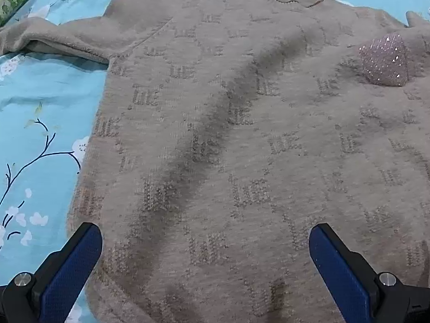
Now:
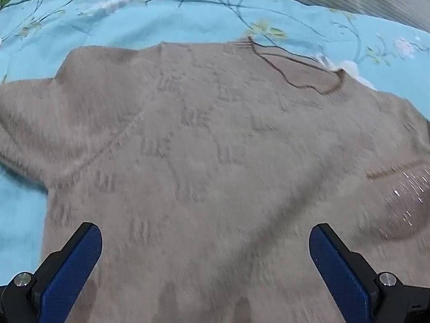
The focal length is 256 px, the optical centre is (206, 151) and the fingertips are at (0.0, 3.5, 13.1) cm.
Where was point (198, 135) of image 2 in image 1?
[214, 26]
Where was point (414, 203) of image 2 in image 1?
[388, 55]
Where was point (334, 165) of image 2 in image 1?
[317, 37]
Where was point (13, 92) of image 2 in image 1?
[72, 26]
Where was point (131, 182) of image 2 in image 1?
[170, 49]
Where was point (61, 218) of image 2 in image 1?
[119, 72]
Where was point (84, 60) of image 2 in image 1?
out of view
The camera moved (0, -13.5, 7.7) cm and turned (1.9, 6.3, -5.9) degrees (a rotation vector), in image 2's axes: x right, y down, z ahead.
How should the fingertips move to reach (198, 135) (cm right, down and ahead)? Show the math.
Same point in image 1: (214, 26)
Lens distortion: too large to triangulate
Depth by eye ≈ 22.6 cm
Right of the camera ≈ -0.6 cm
Down from the camera ≈ -1.3 cm
Offset = (right, down, depth) - fingertips = (-0.6, -1.3, 22.6) - (0.0, 3.5, 13.1) = (-0.6, -4.8, 9.5) cm
Between the fingers? no
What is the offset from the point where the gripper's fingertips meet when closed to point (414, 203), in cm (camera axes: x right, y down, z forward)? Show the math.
Same point in image 1: (388, 55)
Lens distortion: too large to triangulate
Depth by eye ≈ 19.1 cm
Right of the camera ≈ 21.0 cm
Down from the camera ≈ 5.3 cm
Offset = (right, down, depth) - fingertips = (21.0, 5.3, 19.1) - (0.0, 3.5, 13.1) = (21.0, 1.8, 6.0) cm
Between the fingers? no
